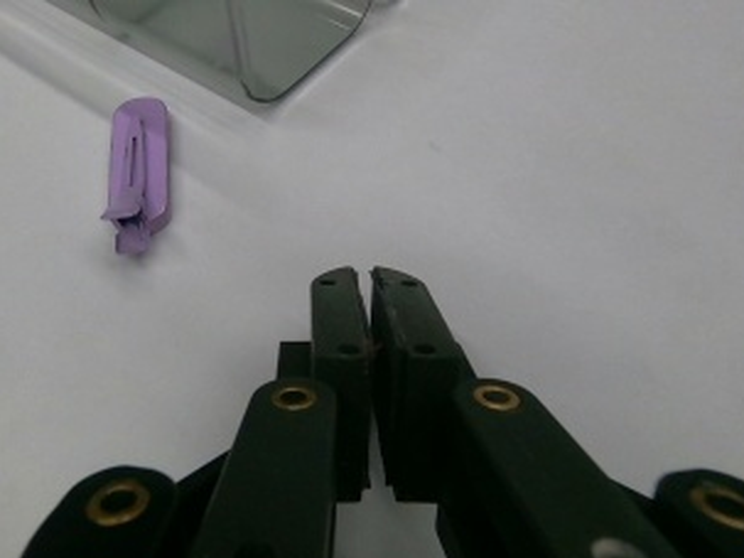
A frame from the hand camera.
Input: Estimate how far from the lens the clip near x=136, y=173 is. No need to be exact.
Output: 14 centimetres
